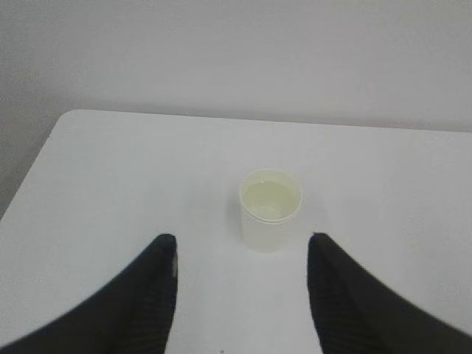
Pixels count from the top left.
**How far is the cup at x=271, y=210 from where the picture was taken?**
0.459 m

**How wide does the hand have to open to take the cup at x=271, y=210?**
0.064 m

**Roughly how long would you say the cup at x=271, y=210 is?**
0.102 m

